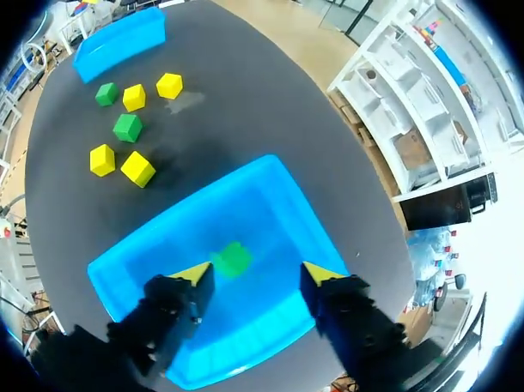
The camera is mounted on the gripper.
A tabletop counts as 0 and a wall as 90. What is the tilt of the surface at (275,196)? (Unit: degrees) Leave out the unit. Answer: 86
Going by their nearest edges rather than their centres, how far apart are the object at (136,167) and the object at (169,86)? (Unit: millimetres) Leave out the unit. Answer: 109
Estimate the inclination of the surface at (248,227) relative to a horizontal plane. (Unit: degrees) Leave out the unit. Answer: 2
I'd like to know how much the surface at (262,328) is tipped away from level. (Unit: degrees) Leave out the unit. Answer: 83
